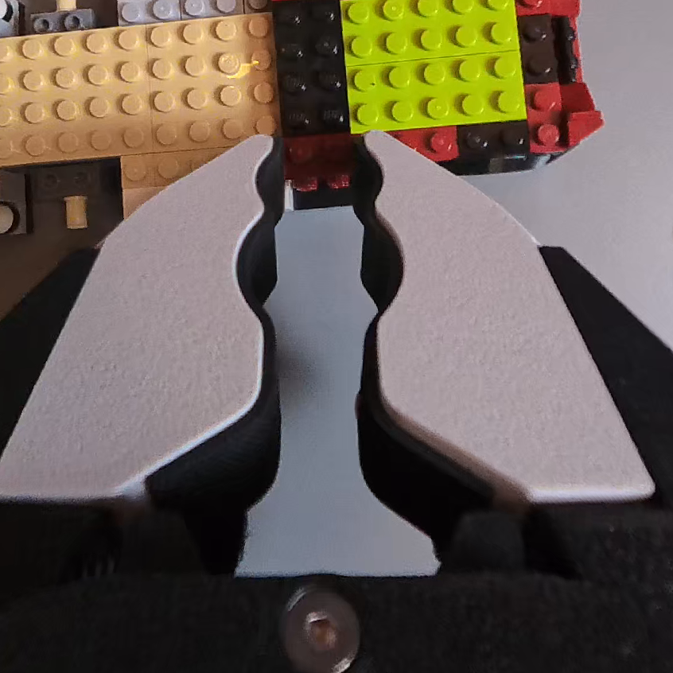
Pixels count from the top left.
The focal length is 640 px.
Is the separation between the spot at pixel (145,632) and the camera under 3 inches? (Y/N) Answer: Y
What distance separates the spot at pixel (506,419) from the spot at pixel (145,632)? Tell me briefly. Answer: 1.6 inches or so.
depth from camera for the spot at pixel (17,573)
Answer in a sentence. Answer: The spot at pixel (17,573) sits about 2.5 inches away.
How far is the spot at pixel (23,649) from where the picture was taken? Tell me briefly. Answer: Somewhere near 2.2 inches.
